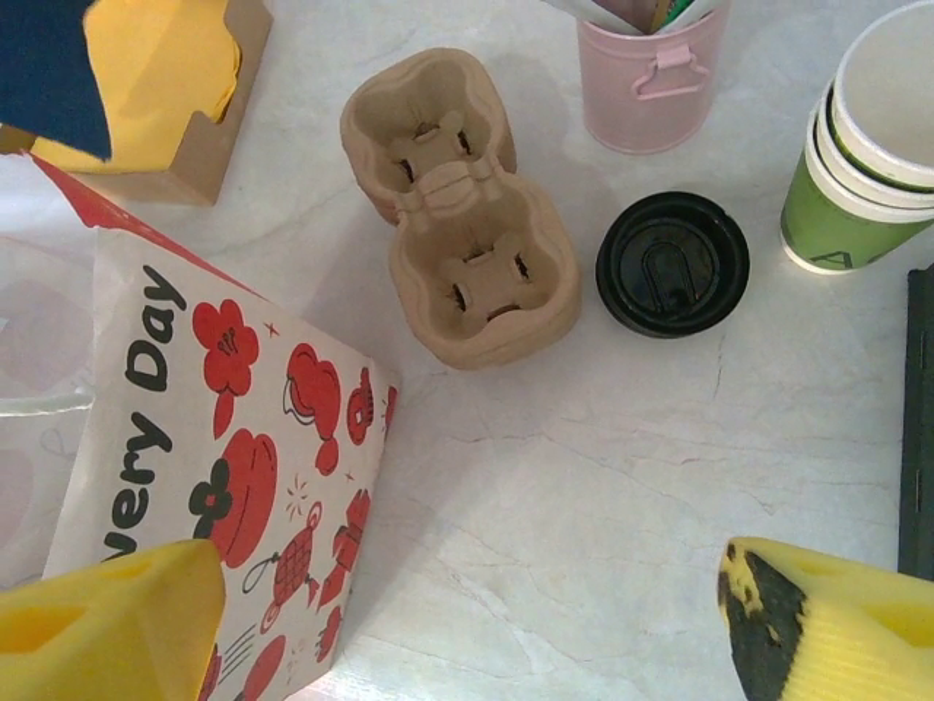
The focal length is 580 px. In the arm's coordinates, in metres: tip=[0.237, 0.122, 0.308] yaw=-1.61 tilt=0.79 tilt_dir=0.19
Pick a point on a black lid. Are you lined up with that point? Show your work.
Black lid: pixel (673, 262)
Spot straight below the gripper: (569, 541)
Error right in the image ~ 0.079 m
Error up in the image ~ 0.172 m
Image right, in the arm's axes = (cos(yaw), sin(yaw)) = (cos(-1.61), sin(-1.61)) = (-0.039, -0.999)
Image up, in the arm's axes = (-sin(yaw), cos(yaw)) = (0.999, -0.039)
Move = error right * image right + error up * image up = 0.079 * (-0.039, -0.999) + 0.172 * (0.999, -0.039) = (0.169, -0.086) m
New position = tip + move = (0.237, 0.122) + (0.169, -0.086) = (0.406, 0.036) m
Length of the move = sqrt(0.169**2 + (-0.086)**2) = 0.190 m
Lined up (within 0.02 m)? 0.190 >= 0.02, so no
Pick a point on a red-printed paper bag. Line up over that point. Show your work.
Red-printed paper bag: pixel (235, 430)
Spot straight below the gripper: (569, 541)
Error right in the image ~ -0.119 m
Error up in the image ~ 0.046 m
Image right, in the arm's axes = (cos(yaw), sin(yaw)) = (cos(-1.61), sin(-1.61)) = (-0.039, -0.999)
Image up, in the arm's axes = (-sin(yaw), cos(yaw)) = (0.999, -0.039)
Move = error right * image right + error up * image up = -0.119 * (-0.039, -0.999) + 0.046 * (0.999, -0.039) = (0.051, 0.117) m
New position = tip + move = (0.237, 0.122) + (0.051, 0.117) = (0.288, 0.239) m
Length of the move = sqrt(0.051**2 + 0.117**2) = 0.128 m
Lined up already (within 0.02 m)? 0.128 >= 0.02, so no
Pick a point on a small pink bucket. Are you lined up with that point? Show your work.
Small pink bucket: pixel (647, 83)
Spot straight below the gripper: (569, 541)
Error right in the image ~ 0.070 m
Error up in the image ~ 0.269 m
Image right, in the arm's axes = (cos(yaw), sin(yaw)) = (cos(-1.61), sin(-1.61)) = (-0.039, -0.999)
Image up, in the arm's axes = (-sin(yaw), cos(yaw)) = (0.999, -0.039)
Move = error right * image right + error up * image up = 0.070 * (-0.039, -0.999) + 0.269 * (0.999, -0.039) = (0.266, -0.080) m
New position = tip + move = (0.237, 0.122) + (0.266, -0.080) = (0.503, 0.042) m
Length of the move = sqrt(0.266**2 + (-0.080)**2) = 0.278 m
Lined up (within 0.02 m)? 0.278 >= 0.02, so no
